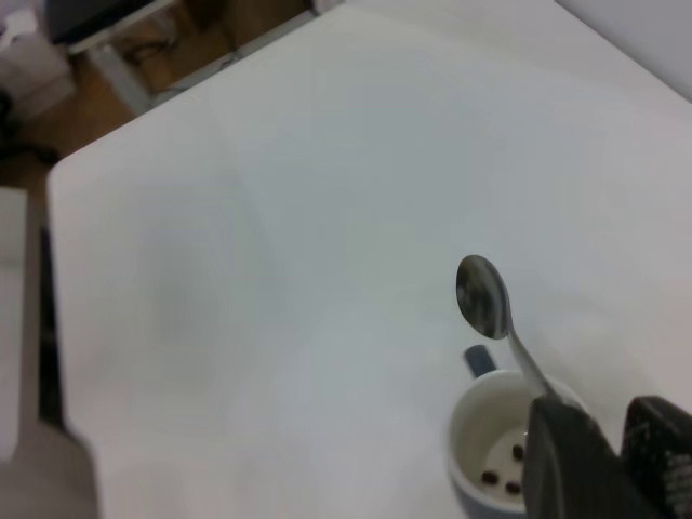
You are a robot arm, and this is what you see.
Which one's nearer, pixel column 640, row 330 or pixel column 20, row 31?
Pixel column 640, row 330.

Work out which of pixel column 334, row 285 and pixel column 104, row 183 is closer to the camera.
Pixel column 334, row 285.

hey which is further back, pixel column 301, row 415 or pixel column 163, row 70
Pixel column 163, row 70.

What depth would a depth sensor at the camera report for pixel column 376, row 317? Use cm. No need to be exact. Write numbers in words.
Fifty-two centimetres.

